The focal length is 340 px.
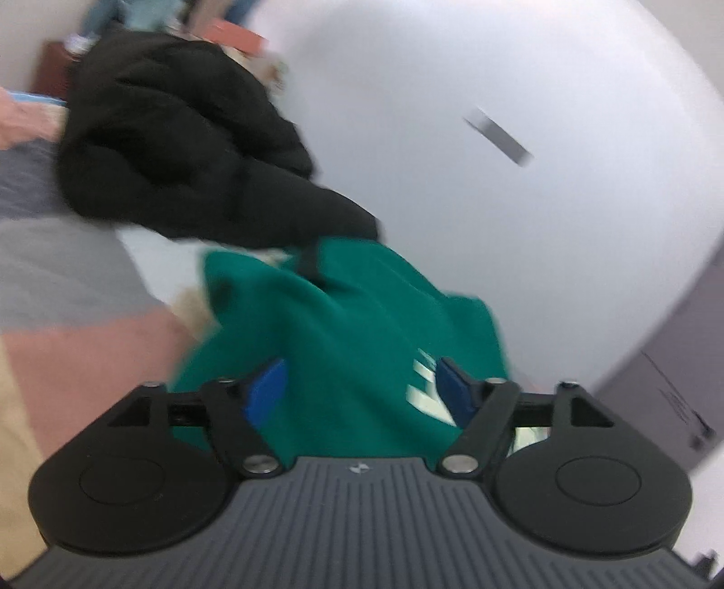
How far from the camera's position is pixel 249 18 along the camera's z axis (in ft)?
4.880

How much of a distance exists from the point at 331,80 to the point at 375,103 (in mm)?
281

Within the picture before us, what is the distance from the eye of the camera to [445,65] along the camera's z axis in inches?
53.58

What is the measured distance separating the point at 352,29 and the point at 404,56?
34.4 centimetres

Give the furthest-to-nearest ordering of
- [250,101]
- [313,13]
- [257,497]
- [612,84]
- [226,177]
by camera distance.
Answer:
[313,13], [612,84], [250,101], [226,177], [257,497]

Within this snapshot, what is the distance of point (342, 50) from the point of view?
4.798ft

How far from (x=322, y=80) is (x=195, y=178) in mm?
1527

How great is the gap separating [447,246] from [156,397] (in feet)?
5.308

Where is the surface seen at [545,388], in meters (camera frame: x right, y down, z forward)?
(1.045, 0.565, 1.637)

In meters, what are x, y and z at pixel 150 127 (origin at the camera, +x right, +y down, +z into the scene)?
(-0.237, -0.182, 0.293)

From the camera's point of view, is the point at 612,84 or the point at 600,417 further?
the point at 612,84

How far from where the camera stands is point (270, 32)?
1.513m

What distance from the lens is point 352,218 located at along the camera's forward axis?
579 millimetres

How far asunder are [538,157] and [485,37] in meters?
0.681

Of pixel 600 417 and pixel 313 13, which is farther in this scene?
pixel 313 13

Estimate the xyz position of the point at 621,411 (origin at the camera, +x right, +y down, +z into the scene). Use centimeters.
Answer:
(132.2, 62.2, 123.9)

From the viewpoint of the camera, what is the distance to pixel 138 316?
26.0 cm

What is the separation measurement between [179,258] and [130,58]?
28.5 centimetres

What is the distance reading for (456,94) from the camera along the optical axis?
1.391m

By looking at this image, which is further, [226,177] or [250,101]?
[250,101]

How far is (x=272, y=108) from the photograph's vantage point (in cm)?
57.4

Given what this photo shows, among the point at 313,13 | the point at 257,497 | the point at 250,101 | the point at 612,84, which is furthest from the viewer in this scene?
the point at 313,13

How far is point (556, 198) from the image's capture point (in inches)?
54.52
